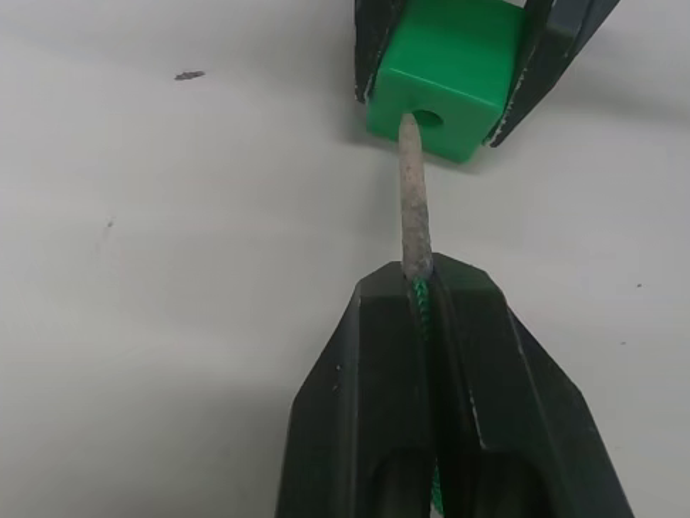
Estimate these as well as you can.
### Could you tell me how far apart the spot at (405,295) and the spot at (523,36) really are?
75 millimetres.

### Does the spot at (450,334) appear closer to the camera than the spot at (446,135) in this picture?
Yes.

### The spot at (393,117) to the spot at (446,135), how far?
13 millimetres.

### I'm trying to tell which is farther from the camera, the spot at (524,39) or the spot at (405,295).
The spot at (524,39).

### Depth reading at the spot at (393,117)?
129 millimetres.

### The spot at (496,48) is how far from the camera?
120 millimetres.

